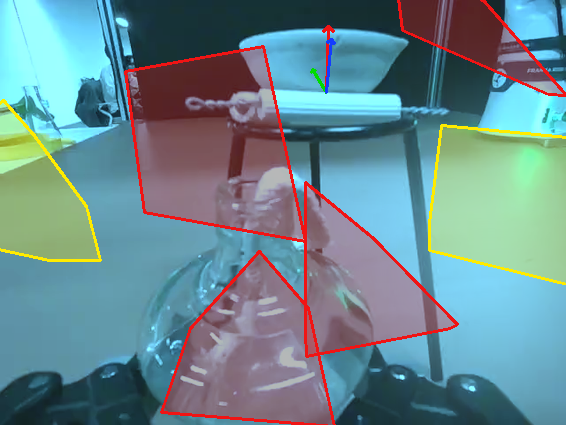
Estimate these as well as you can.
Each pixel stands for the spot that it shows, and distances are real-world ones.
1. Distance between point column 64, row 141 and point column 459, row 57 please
1234mm
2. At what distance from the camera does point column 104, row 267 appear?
285mm
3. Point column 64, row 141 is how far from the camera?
840mm
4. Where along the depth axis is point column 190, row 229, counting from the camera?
350mm
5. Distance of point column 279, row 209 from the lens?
110mm
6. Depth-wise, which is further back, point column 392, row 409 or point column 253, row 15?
point column 253, row 15
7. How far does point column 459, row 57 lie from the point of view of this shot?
1156mm
